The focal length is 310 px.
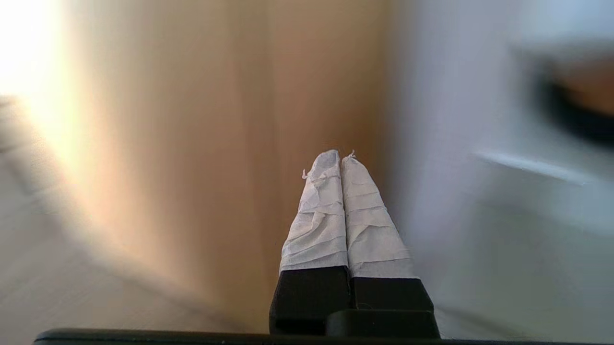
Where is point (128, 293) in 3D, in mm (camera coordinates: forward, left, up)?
(917, 521, -343)

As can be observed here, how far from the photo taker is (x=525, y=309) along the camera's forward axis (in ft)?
2.551

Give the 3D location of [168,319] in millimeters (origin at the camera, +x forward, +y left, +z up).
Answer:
(851, 375, -390)

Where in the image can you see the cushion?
(580, 90)

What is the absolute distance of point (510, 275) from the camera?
787 millimetres

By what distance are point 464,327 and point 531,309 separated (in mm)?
177

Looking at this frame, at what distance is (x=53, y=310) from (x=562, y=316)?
4.545 ft

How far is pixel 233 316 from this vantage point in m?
0.744

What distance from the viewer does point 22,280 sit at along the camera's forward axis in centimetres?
100.6

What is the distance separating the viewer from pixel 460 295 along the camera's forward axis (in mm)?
817

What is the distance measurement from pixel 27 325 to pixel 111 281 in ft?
0.774

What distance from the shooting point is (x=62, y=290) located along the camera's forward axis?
971 mm

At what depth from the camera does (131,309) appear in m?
0.886

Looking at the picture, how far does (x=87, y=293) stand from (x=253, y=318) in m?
0.581

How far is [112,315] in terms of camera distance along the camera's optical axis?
882mm
